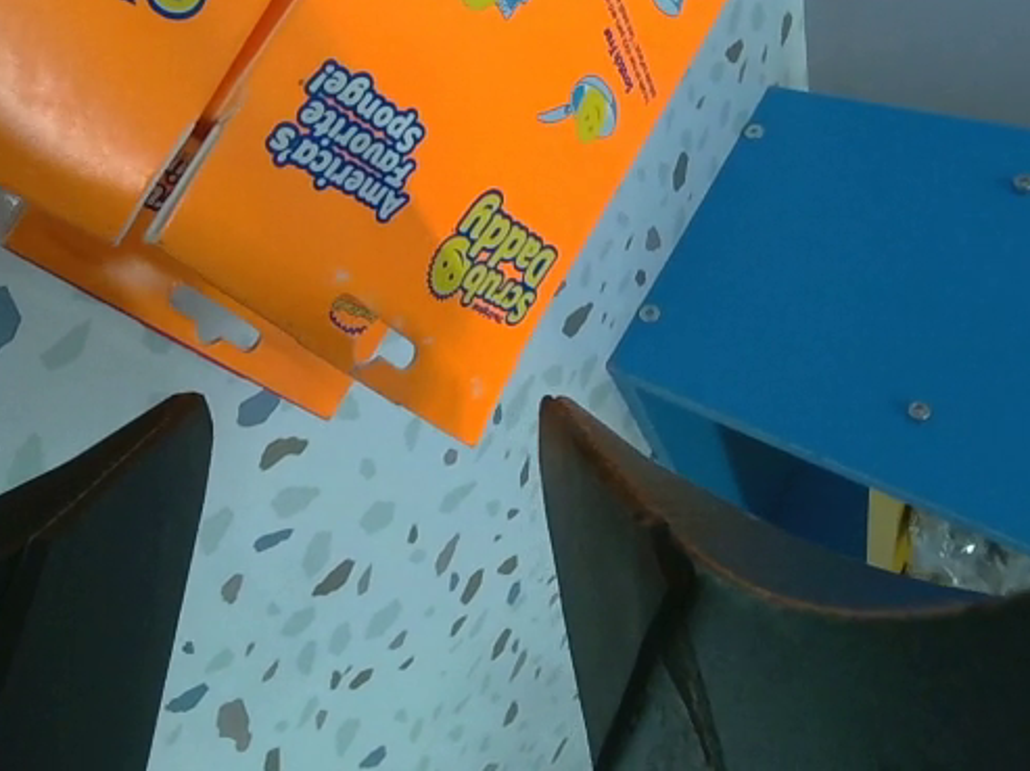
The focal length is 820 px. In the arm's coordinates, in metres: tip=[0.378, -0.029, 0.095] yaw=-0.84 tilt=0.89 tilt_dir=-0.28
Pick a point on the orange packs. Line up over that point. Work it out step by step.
Orange packs: pixel (425, 82)
Where the gripper would land: (226, 330)
Offset right in the image ≈ 0.012 m
Offset up in the image ≈ 0.058 m
Image right, in the arm's axes = (cos(yaw), sin(yaw)) = (cos(-0.84), sin(-0.84)) = (0.667, -0.745)
Image up, in the arm's axes = (-sin(yaw), cos(yaw)) = (0.745, 0.667)
Move = offset right × image right + offset up × image up = 0.012 × (0.667, -0.745) + 0.058 × (0.745, 0.667) = (0.051, 0.030) m
New position = tip + move = (0.378, -0.029) + (0.051, 0.030) = (0.429, 0.001) m
Length of the move = √(0.051² + 0.030²) = 0.059 m
Lined up before the move (within 0.02 m)? 0.059 ≥ 0.02, so no
